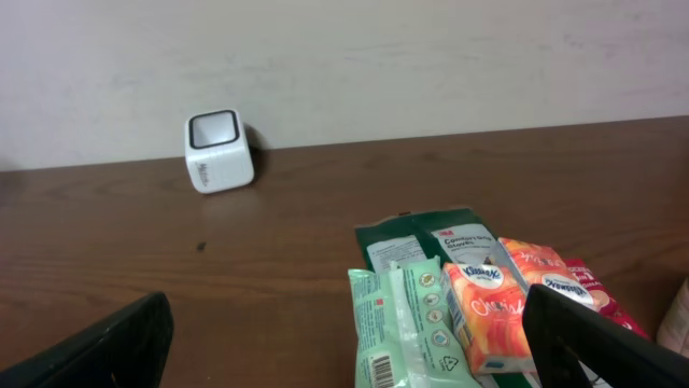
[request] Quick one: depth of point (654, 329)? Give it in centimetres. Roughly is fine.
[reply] 26cm
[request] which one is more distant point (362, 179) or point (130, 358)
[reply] point (362, 179)
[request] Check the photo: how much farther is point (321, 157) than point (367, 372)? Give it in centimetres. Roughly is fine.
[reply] 34cm
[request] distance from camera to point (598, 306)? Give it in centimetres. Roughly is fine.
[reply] 26cm
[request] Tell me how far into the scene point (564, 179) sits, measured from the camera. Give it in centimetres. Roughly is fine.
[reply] 45cm
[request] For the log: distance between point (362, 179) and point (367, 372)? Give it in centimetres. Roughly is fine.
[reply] 30cm
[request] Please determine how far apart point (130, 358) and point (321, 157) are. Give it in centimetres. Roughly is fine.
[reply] 51cm
